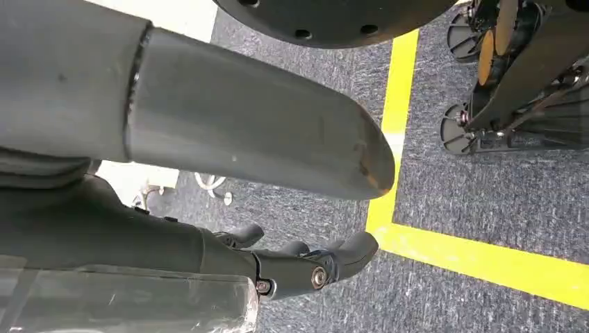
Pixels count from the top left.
**Question:** Tell which is farther away: the surface at column 281, row 46 or the surface at column 374, row 26. Answer in JSON.
**Answer:** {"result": "surface at column 281, row 46"}

**Question:** Tell which is farther away: the surface at column 326, row 18 or the surface at column 238, row 31. Answer in JSON.
**Answer:** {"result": "surface at column 238, row 31"}

**Question:** Tell which is farther away: the surface at column 324, row 205 or the surface at column 555, row 253. Answer in JSON.
**Answer:** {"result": "surface at column 324, row 205"}

